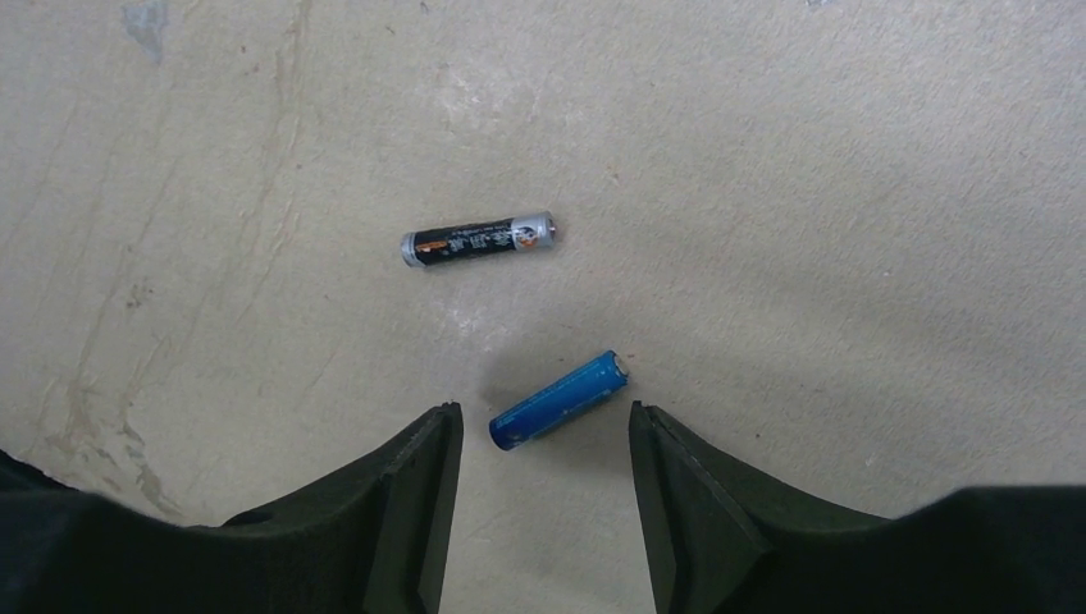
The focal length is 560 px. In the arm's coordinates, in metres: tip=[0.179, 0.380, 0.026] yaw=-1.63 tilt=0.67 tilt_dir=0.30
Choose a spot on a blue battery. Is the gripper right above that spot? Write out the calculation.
Blue battery: at (593, 383)
Going straight down, the gripper lands at: (551, 405)
Offset right in the picture ≈ 0.012 m
Offset up in the picture ≈ 0.008 m
Picture right, in the arm's axes = (cos(yaw), sin(yaw)) = (cos(-1.63), sin(-1.63)) = (-0.059, -0.998)
Picture up, in the arm's axes = (-sin(yaw), cos(yaw)) = (0.998, -0.059)
Move = offset right · picture right + offset up · picture up = 0.012 · (-0.059, -0.998) + 0.008 · (0.998, -0.059) = (0.007, -0.012) m
Target = tip + move = (0.179, 0.380) + (0.007, -0.012) = (0.186, 0.368) m
Length of the move = √(0.007² + (-0.012)²) = 0.014 m
Lined up (within 0.02 m)? 0.014 < 0.02, so yes
